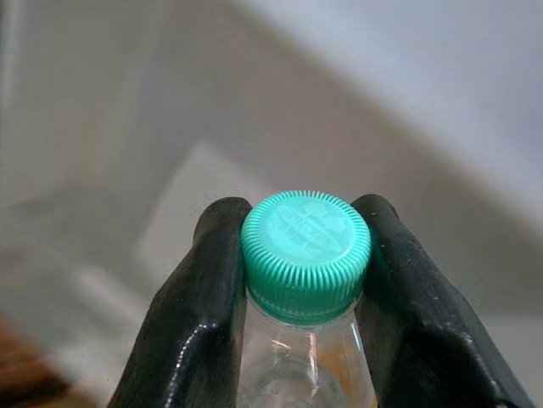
| depth at the spot at (x=212, y=249) | 71 mm |
| depth at the spot at (x=363, y=339) | 79 mm |
| depth at the spot at (x=217, y=290) | 62 mm |
| depth at the spot at (x=272, y=238) | 76 mm |
| depth at the spot at (x=180, y=142) | 279 mm |
| depth at the spot at (x=340, y=234) | 77 mm |
| camera depth of the spot at (x=273, y=218) | 81 mm |
| measured distance the spot at (x=180, y=142) to the spot at (x=272, y=238) | 223 mm |
